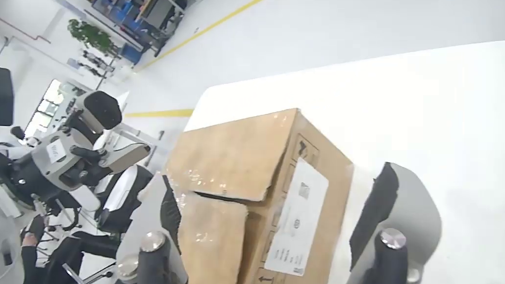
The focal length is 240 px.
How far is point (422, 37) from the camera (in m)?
1.057
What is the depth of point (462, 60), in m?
0.315
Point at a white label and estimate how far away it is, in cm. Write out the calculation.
Location: (296, 216)
Endpoints: (282, 272), (314, 168)
Span in pixels = sqrt((314 - 282)^2 + (272 - 168)^2) = 109 px
True span: about 12.9 cm
Distance = focal length * true span / span in pixels = 240 * 12.9 / 109 = 28.4 cm
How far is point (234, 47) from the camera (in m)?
2.484
